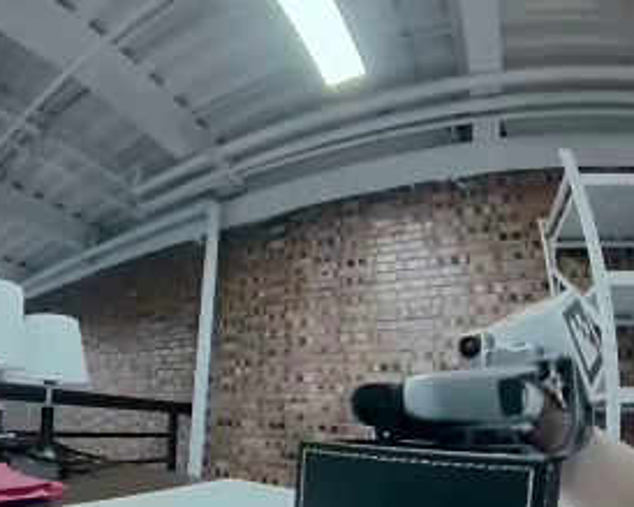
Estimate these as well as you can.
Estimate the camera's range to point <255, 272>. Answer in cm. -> 253.2 cm
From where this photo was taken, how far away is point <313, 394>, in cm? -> 197.1 cm
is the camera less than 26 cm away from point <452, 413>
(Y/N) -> Y
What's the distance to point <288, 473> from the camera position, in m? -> 1.806 m
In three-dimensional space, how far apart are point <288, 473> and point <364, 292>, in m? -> 1.180 m
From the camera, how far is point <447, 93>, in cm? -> 216.5 cm
